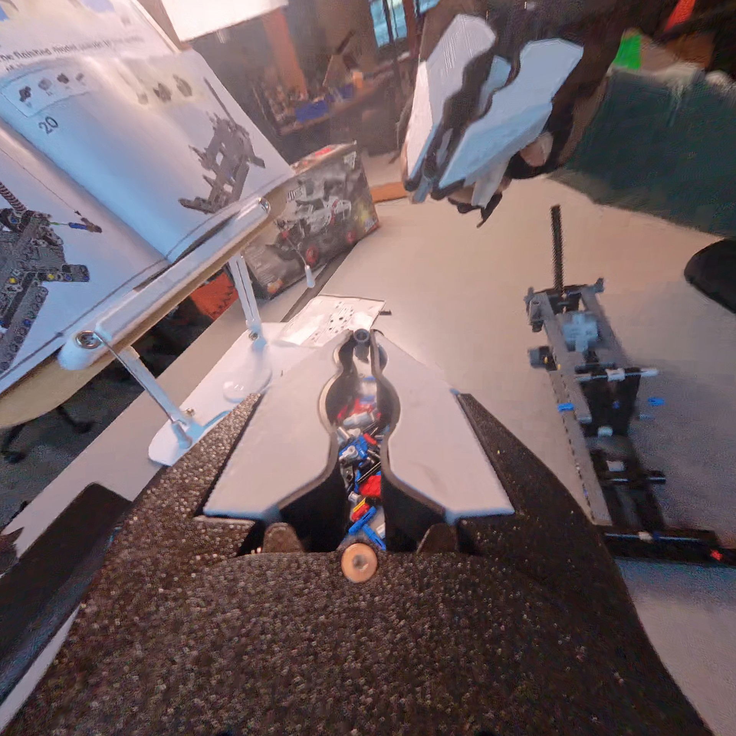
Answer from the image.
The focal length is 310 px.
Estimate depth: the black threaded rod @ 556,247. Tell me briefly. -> In camera coordinates, the black threaded rod @ 556,247 has a depth of 25cm.
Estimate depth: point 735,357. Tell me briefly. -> In camera coordinates, point 735,357 has a depth of 23cm.
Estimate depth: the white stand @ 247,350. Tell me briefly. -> In camera coordinates, the white stand @ 247,350 has a depth of 42cm.
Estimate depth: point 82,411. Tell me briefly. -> In camera coordinates, point 82,411 has a depth of 180cm.
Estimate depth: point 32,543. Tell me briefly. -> In camera coordinates, point 32,543 has a depth of 31cm.
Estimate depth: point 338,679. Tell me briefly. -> In camera coordinates, point 338,679 has a depth of 4cm.
